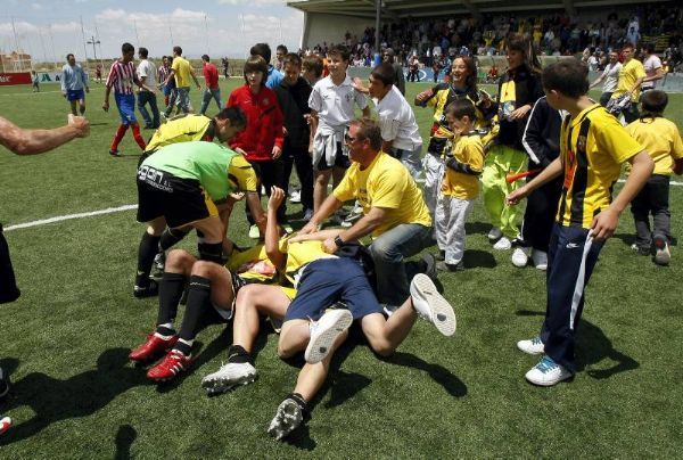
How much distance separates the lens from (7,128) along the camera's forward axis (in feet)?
8.73

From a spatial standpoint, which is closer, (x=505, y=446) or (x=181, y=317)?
(x=505, y=446)

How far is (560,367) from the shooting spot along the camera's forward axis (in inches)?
130

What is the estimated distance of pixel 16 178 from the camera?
8750 millimetres

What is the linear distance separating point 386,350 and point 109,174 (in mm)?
7451

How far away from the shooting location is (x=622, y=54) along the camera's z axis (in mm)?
11922

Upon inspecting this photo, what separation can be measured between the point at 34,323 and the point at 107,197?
3933 mm

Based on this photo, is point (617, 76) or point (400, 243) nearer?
point (400, 243)

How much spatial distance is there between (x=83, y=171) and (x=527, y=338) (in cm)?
844

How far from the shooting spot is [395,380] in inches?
131

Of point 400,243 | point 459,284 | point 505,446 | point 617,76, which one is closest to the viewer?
point 505,446

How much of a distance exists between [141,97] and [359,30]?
130 ft

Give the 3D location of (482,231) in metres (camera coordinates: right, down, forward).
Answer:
(1.71, 0.02, 6.14)

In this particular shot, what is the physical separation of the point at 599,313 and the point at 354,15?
49.5 metres

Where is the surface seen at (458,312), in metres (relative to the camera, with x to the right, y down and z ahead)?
(0.99, 0.70, 4.28)

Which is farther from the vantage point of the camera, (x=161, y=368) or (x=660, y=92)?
(x=660, y=92)

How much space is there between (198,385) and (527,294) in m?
2.94

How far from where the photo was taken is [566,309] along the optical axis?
3139 millimetres

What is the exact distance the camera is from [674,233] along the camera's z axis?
19.4 ft

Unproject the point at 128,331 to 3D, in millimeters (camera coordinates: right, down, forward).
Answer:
(-1683, 804, 3971)

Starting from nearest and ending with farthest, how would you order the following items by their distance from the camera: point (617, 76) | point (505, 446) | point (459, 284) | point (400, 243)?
point (505, 446)
point (400, 243)
point (459, 284)
point (617, 76)

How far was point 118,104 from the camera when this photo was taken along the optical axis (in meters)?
10.9

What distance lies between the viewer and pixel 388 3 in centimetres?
4288
